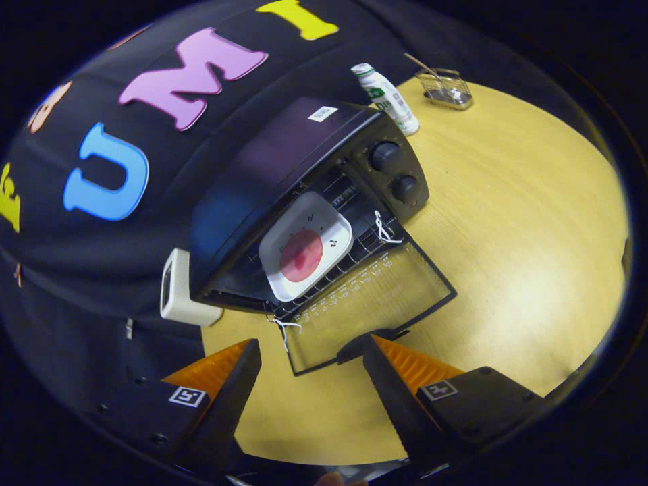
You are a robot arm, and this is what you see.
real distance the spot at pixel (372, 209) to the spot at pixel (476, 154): 235 millimeters
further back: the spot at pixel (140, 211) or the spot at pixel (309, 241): the spot at pixel (140, 211)
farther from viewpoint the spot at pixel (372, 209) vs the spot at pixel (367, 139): the spot at pixel (372, 209)
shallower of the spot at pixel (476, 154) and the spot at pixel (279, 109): the spot at pixel (476, 154)
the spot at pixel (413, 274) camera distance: 286 millimeters
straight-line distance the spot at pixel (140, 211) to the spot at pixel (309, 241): 583 millimeters
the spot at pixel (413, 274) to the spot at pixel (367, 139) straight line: 207 millimeters
